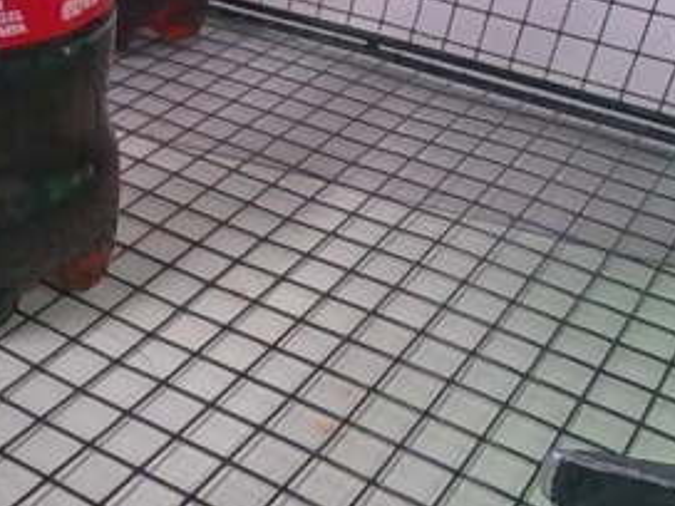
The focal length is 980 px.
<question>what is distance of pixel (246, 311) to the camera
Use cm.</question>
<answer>Looks like 24.6 centimetres.</answer>
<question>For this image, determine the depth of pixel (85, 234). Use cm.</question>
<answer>It's roughly 22.9 centimetres from the lens.</answer>
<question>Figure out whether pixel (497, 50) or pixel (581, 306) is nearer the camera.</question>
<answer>Pixel (581, 306) sits closer.</answer>
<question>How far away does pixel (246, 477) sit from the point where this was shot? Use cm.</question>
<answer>Its depth is about 19.8 centimetres.</answer>
